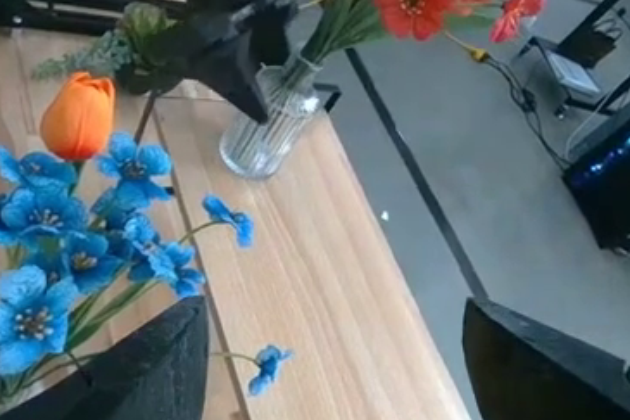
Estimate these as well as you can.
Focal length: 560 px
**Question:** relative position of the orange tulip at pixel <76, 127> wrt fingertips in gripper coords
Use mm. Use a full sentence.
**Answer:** The three-part move needed to put the fingertips on the orange tulip at pixel <76, 127> is 116 millimetres left, 3 millimetres up and 174 millimetres forward.

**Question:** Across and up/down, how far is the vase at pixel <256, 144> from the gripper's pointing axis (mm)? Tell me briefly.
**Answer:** Move 44 millimetres left and 55 millimetres down.

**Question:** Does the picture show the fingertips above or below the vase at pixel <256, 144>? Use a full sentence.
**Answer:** The fingertips appear below the vase at pixel <256, 144> in the picture.

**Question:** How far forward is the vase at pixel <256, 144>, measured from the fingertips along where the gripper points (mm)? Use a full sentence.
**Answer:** The gripper's remaining advance to be level with the vase at pixel <256, 144> is 386 millimetres.

